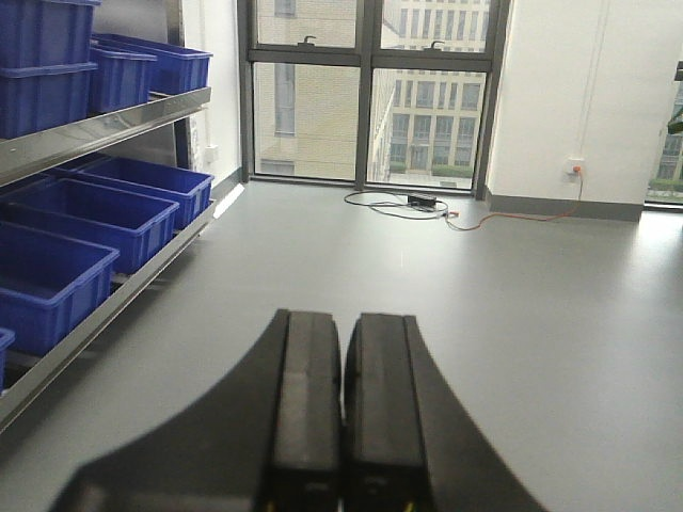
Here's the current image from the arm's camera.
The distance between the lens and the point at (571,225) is 2751 mm.
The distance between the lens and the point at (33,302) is 1350 mm.
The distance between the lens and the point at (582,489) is 1305 mm.
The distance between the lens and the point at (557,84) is 2935 mm.
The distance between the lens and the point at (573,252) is 2452 mm.
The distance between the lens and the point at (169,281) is 2256 mm.
